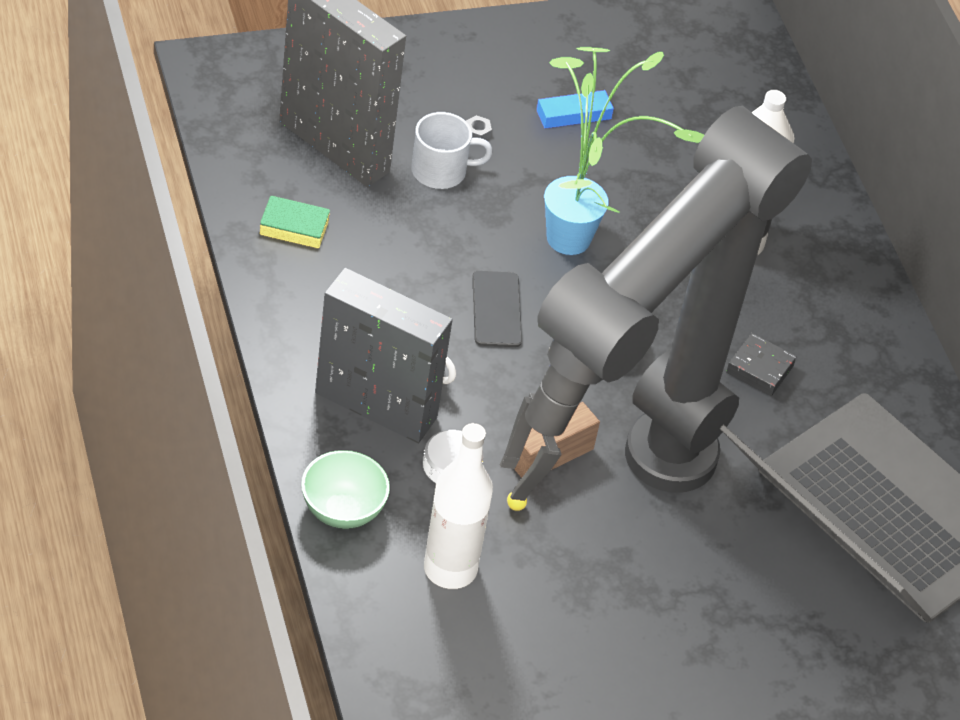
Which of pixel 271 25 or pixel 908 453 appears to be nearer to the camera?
pixel 908 453

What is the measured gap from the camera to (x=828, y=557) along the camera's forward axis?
3781 millimetres

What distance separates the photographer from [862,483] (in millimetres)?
3861

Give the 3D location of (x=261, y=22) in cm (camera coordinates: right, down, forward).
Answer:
(-44.3, -68.4, 535.8)

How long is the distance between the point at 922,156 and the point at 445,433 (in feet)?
2.863

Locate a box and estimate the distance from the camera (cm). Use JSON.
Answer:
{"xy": [343, 83], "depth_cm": 404.4}

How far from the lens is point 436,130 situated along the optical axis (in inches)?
164.87

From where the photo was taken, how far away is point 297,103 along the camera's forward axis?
13.651ft

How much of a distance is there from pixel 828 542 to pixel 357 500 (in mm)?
679

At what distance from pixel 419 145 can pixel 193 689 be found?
3.005 feet

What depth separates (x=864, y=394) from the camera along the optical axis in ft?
13.033

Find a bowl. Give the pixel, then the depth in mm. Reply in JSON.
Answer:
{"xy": [345, 489], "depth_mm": 3758}

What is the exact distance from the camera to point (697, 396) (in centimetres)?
370.1

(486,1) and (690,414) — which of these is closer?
(690,414)

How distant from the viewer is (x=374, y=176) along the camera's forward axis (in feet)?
13.611

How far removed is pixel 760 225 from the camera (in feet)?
11.332

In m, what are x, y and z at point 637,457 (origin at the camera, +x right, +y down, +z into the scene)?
(0.227, 0.141, 3.817)

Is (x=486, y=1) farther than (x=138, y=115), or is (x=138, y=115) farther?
(x=486, y=1)

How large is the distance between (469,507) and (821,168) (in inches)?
42.40
